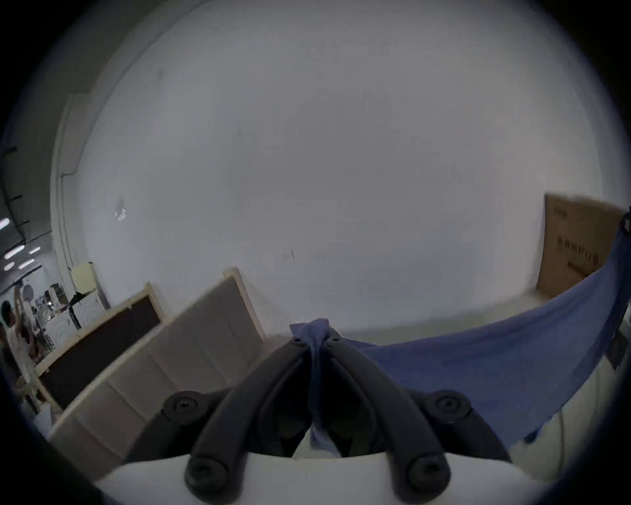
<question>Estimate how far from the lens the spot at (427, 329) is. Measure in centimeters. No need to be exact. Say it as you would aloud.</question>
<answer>sixty-three centimetres</answer>
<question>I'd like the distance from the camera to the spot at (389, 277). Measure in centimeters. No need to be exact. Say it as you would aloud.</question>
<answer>sixty-six centimetres</answer>
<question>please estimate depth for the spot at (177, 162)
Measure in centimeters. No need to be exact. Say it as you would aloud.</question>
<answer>seventy centimetres</answer>
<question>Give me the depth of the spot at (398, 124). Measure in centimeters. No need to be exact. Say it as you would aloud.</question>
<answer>forty-nine centimetres</answer>
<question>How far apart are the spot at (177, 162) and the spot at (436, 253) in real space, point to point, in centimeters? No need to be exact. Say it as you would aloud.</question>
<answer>one hundred twenty-two centimetres</answer>
